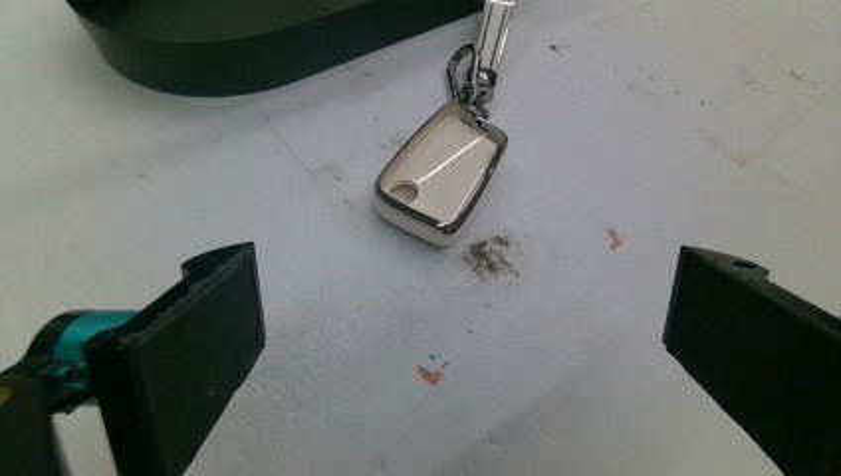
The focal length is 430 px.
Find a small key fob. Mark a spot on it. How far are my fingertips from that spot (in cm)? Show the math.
Where the fingertips would meet: at (457, 266), depth ≈ 11.4 cm
Small key fob: at (437, 175), depth ≈ 18.2 cm
Forward = object depth - fingertip depth = 18.2 - 11.4 = 6.8 cm
Right of the fingertips ≈ -0.3 cm
Down from the fingertips ≈ -3.4 cm
Straight-line distance = √(forward² + right² + down²) = √(6.8² + (-0.3)² + (-3.4)²) = 7.6 cm
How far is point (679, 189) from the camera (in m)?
0.203
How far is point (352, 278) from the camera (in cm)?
16.9
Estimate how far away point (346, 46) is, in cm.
23.3
